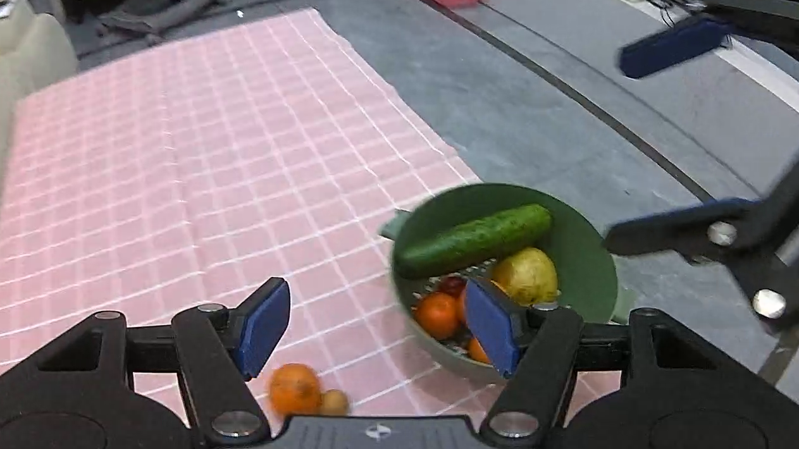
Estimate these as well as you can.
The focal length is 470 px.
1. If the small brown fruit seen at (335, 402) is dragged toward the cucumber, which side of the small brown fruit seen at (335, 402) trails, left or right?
left
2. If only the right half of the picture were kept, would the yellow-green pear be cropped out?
no
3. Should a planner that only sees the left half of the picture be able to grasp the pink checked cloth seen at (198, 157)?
yes
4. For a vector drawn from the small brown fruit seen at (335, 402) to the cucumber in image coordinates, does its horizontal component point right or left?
right
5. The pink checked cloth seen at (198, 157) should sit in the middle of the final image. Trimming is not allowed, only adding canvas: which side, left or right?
left
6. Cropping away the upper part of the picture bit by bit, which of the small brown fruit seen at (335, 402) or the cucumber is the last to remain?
the small brown fruit
